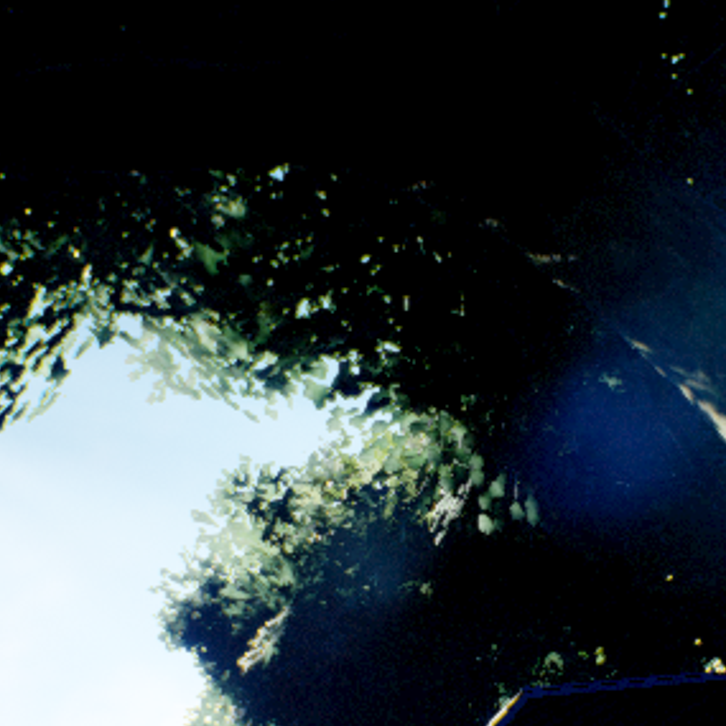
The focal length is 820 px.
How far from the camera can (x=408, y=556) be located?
102 ft

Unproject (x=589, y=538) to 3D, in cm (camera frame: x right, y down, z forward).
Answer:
(718, 565, 2471)

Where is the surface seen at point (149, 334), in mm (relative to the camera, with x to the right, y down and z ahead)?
(-6021, -535, 24974)

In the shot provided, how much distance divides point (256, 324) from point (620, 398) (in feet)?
36.4

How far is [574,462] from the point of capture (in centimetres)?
2589

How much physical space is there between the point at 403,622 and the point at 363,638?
3.09 metres

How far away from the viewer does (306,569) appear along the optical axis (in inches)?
1203

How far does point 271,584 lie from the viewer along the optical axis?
3038 cm

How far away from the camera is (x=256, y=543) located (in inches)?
1246

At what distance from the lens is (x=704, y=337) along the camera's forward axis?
403 inches

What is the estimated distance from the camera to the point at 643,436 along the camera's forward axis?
25.8 m

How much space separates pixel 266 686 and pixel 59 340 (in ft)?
53.3

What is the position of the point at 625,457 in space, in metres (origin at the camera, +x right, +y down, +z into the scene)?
(8.76, 3.22, 26.25)

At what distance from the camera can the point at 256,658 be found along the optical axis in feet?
90.5

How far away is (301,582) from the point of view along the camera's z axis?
2992 cm
